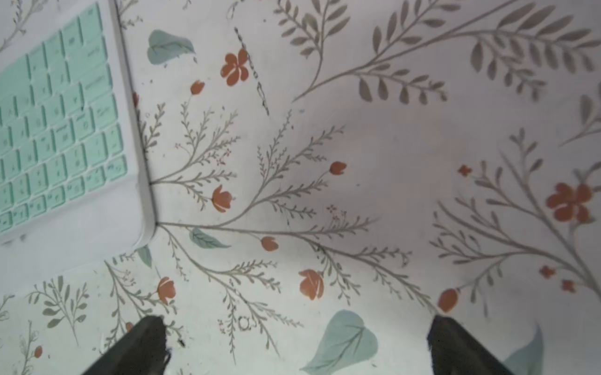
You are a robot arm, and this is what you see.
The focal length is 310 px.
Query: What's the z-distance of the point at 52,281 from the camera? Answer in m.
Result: Looks like 0.194 m.
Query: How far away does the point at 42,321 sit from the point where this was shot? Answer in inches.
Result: Roughly 7.7 in from the viewpoint.
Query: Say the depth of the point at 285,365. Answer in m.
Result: Roughly 0.143 m from the viewpoint.
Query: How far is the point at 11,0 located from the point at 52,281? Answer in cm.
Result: I'd say 18.9 cm.
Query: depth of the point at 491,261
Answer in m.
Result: I'd say 0.115 m.
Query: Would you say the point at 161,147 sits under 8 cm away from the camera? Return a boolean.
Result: false
